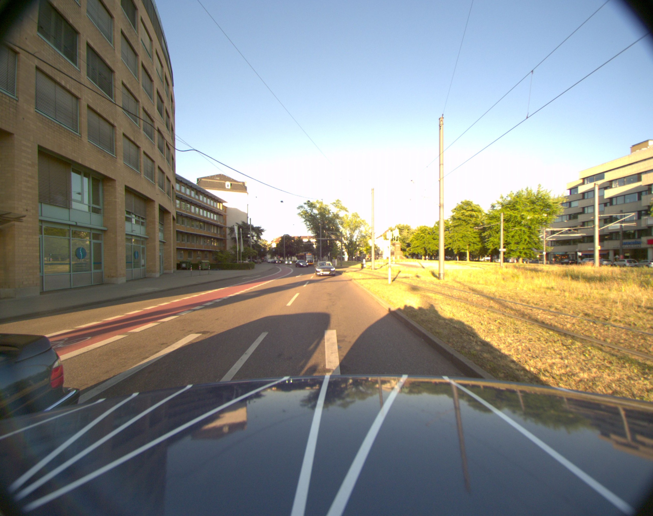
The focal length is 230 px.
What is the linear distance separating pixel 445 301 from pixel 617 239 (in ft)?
242

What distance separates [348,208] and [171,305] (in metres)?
67.0

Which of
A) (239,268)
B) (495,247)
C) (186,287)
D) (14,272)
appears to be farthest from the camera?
(495,247)

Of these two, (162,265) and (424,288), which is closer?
(424,288)

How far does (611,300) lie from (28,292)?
79.0 feet

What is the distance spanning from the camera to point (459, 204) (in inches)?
2351

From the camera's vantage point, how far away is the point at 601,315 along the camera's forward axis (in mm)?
6484

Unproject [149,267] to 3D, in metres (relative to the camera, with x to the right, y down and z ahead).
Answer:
(-15.61, 0.58, 20.10)

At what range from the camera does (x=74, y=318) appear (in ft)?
25.0

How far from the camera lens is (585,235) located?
2417 inches

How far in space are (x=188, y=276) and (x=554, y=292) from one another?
85.9ft

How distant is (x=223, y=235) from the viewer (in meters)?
58.2

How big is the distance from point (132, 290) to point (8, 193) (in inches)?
240

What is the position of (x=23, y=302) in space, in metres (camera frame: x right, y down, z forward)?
(-12.38, 1.70, 9.32)

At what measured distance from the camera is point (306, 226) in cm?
6816

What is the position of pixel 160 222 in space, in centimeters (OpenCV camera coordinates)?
(-1728, -391, 2375)

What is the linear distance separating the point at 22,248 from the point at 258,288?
1007cm

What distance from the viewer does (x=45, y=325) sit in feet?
22.1

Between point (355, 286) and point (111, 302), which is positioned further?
point (355, 286)

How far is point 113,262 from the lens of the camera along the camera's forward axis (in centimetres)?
1488

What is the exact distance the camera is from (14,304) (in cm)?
890

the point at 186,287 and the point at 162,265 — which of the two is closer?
the point at 186,287

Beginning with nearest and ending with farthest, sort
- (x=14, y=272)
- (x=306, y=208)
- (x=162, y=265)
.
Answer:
(x=14, y=272), (x=162, y=265), (x=306, y=208)
